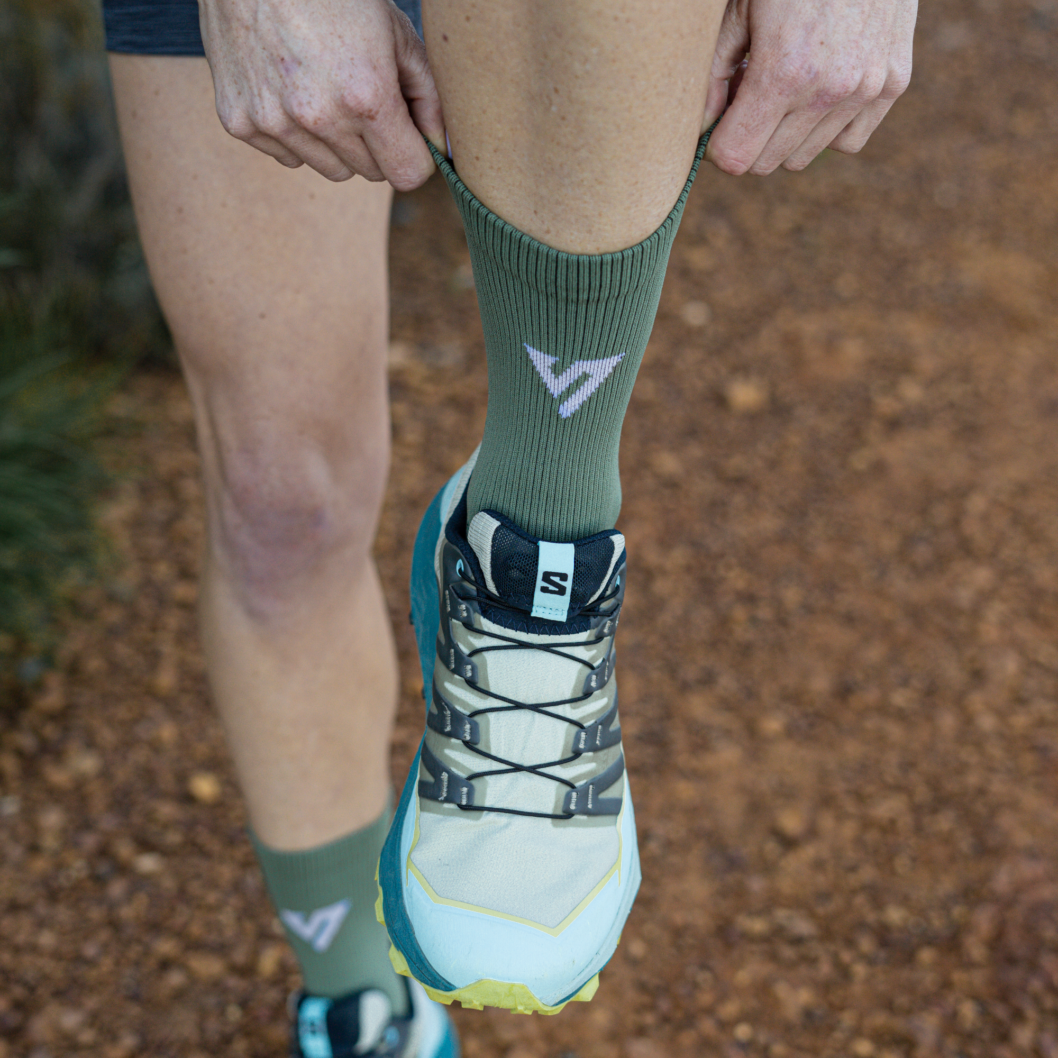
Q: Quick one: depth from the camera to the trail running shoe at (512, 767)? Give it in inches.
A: 27.9
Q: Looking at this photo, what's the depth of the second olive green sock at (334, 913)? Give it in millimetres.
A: 842
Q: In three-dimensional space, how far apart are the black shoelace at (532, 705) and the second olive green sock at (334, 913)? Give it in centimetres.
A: 20.7
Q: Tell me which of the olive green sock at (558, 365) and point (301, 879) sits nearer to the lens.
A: olive green sock at (558, 365)
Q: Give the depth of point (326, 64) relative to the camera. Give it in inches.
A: 23.6
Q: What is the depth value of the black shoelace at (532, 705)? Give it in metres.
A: 0.708
